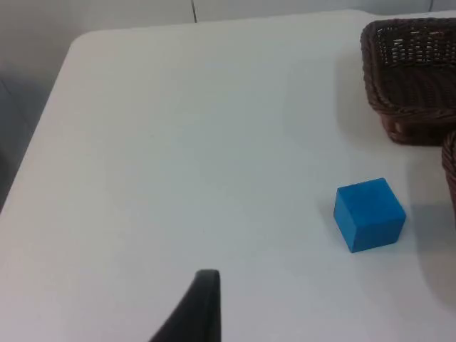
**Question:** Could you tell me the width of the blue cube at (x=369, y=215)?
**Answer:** 6.7 cm

